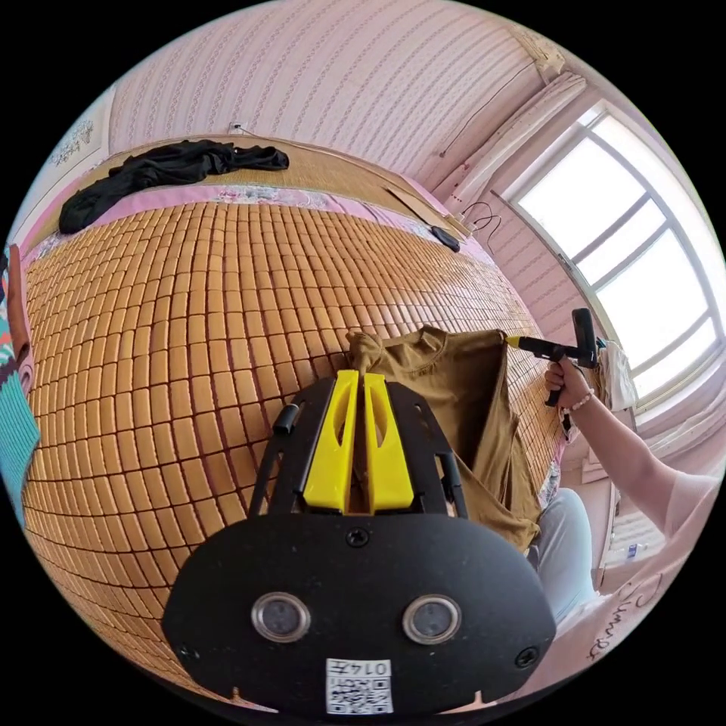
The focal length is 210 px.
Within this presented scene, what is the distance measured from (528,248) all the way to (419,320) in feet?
5.722

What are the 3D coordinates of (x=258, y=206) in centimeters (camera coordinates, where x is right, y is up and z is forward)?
(-24.8, 37.8, 36.4)

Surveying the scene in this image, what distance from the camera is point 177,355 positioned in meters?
0.186

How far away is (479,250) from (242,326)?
1.367 meters

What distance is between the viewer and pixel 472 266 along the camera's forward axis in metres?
0.812

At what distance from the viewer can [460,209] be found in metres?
1.498

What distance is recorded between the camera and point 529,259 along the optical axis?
129.4 cm

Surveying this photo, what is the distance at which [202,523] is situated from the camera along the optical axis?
0.135 meters

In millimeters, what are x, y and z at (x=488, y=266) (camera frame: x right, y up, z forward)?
(681, 579, 985)

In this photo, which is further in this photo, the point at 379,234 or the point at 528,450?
the point at 379,234

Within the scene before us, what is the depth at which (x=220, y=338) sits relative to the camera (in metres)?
0.221

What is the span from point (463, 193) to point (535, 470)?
2085 millimetres

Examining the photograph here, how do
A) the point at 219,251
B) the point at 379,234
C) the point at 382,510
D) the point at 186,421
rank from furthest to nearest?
the point at 379,234, the point at 219,251, the point at 186,421, the point at 382,510

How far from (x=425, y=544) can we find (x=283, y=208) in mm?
599

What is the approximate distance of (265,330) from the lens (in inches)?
10.20

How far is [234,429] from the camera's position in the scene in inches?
7.57

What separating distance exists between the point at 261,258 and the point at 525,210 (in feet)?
7.395

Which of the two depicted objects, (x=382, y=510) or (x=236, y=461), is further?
(x=236, y=461)

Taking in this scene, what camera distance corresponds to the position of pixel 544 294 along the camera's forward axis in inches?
50.54

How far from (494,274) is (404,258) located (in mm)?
766

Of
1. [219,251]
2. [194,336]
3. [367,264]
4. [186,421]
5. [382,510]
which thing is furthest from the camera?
[367,264]

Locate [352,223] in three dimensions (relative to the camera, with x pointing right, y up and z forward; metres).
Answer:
(-0.038, 0.391, 0.486)

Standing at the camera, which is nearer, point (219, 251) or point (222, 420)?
point (222, 420)
